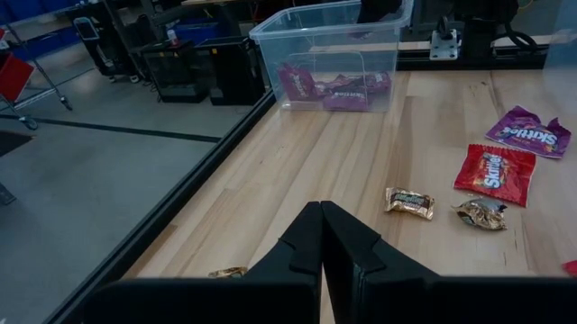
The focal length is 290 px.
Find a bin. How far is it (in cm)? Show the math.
Pixel: (329, 54)
Edge pixels: (263, 55), (396, 55)
Span in pixels = 396 − 263 = 133 px
Real span ≈ 21.7 cm
Depth = focal length × real span / span in pixels = 290 × 21.7 / 133 = 47.3 cm
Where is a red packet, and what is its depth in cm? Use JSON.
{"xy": [498, 167], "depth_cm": 33.6}
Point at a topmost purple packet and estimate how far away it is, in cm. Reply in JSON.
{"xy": [519, 131], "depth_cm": 38.8}
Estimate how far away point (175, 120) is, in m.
2.642
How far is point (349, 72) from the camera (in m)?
0.476
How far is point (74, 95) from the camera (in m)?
3.686
